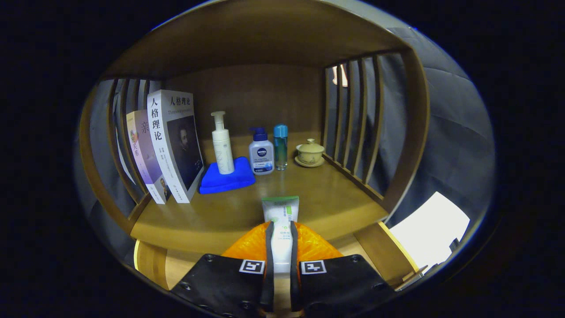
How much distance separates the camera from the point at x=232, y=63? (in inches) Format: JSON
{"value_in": 12.1}

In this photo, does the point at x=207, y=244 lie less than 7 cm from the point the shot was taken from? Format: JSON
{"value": false}

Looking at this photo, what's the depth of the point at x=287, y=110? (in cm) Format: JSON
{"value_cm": 42.3}

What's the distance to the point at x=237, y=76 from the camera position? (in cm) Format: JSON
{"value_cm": 33.6}

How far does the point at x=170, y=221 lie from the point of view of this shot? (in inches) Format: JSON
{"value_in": 7.5}

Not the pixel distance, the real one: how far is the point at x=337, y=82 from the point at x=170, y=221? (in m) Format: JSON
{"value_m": 0.558}

